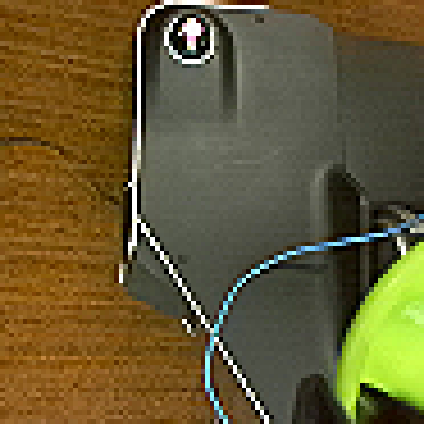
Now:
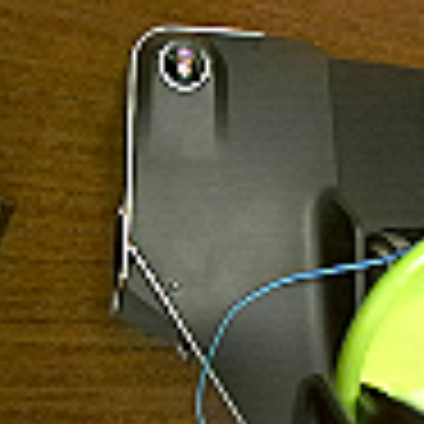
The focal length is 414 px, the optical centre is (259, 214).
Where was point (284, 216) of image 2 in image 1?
[291, 190]
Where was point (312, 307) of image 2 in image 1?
[318, 283]
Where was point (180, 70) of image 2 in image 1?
[184, 43]
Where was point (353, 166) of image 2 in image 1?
[359, 142]
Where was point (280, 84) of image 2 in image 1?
[287, 58]
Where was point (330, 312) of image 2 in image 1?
[336, 284]
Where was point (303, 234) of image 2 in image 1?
[309, 208]
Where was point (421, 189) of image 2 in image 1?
out of view
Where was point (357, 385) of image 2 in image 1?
on the gripper
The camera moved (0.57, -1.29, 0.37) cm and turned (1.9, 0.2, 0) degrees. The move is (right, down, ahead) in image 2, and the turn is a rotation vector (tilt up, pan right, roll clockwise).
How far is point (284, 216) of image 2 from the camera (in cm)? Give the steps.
Same point in image 1: (291, 190)
Lens distortion: small
Corrected for the turn = (291, 190) rotated by (-1.9, -0.2, 0) degrees = (290, 204)
Parallax in y = 204 - 216 = -12 px
Pixels from centre = 204 - 214 = -10 px
Depth = (focal length * move down - pixels from centre * move ahead) / parallax = (414 * (-1.29) - (-10) * 0.37) / (-12) = (-534.06 - (-3.7)) / (-12) = -530.36 / (-12) = 44.2 cm
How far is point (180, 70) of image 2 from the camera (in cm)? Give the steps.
Same point in image 1: (184, 43)
Lens distortion: small
Corrected for the turn = (184, 43) rotated by (-1.9, -0.2, 0) degrees = (183, 59)
Parallax in y = 59 - 70 = -11 px
Pixels from centre = 59 - 214 = -155 px
Depth = (focal length * move down - pixels from centre * move ahead) / parallax = (414 * (-1.29) - (-155) * 0.37) / (-11) = (-534.06 - (-57.35)) / (-11) = -476.71 / (-11) = 43.3 cm
